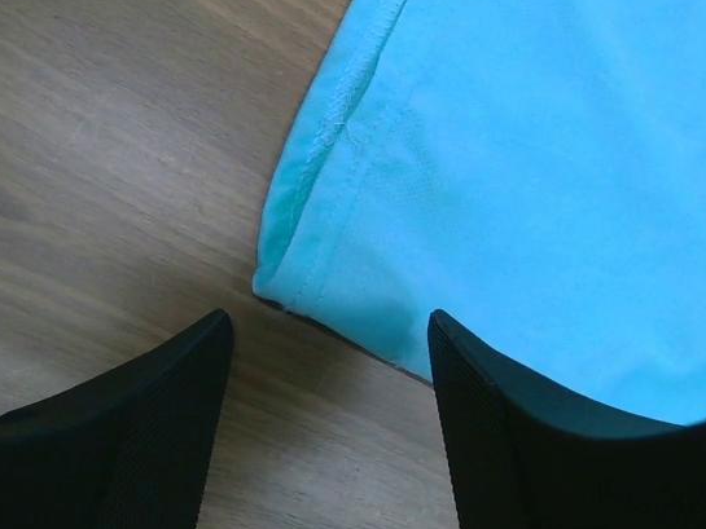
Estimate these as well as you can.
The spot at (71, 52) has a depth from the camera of 14.2 cm.
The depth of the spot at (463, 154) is 17.8 cm.
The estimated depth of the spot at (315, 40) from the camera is 16.3 cm.
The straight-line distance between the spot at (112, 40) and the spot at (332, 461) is 14.6 cm.
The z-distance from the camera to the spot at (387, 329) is 16.9 cm.
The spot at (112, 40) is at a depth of 14.5 cm.
